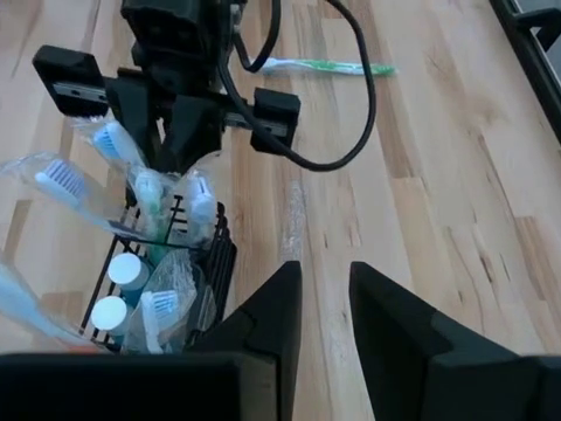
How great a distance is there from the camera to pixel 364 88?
48.5 cm

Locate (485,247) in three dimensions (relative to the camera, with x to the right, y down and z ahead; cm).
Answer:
(21.7, 3.9, 39.3)

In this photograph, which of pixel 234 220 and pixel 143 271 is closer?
pixel 143 271

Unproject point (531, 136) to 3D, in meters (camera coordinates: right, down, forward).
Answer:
(0.313, -0.093, 0.462)

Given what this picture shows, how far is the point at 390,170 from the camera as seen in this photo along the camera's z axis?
0.431 metres

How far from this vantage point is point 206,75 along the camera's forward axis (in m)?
0.268

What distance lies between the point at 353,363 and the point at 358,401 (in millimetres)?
31

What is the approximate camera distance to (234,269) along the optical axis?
37.2 cm

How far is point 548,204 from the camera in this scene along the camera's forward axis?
1.375ft

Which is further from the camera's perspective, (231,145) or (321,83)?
(321,83)

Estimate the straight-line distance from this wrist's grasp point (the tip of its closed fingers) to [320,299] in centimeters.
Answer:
26.3

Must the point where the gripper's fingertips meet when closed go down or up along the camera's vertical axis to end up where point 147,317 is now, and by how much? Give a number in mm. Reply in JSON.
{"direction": "down", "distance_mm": 28}

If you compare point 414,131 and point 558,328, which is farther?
point 414,131

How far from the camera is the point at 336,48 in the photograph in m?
0.516

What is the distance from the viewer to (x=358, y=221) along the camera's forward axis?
40.0cm

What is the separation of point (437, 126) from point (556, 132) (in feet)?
0.497

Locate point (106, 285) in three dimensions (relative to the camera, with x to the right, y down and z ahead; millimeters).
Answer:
(-162, 70, 356)

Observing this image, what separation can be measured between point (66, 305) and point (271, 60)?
36.3 centimetres

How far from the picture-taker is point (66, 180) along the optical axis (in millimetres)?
219

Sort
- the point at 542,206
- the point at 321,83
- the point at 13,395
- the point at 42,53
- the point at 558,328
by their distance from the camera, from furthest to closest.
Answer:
the point at 321,83
the point at 542,206
the point at 558,328
the point at 42,53
the point at 13,395

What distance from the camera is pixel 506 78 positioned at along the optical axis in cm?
50.5

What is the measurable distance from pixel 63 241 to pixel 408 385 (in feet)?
1.288

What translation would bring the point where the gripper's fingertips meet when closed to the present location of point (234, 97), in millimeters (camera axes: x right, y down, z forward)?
(-45, -97, 156)

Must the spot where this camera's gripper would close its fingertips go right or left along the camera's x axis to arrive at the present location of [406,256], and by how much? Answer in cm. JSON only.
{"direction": "right", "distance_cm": 11.5}

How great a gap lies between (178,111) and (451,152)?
1.091 ft

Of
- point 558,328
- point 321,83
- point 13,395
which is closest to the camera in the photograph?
point 13,395

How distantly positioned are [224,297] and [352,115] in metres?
0.267
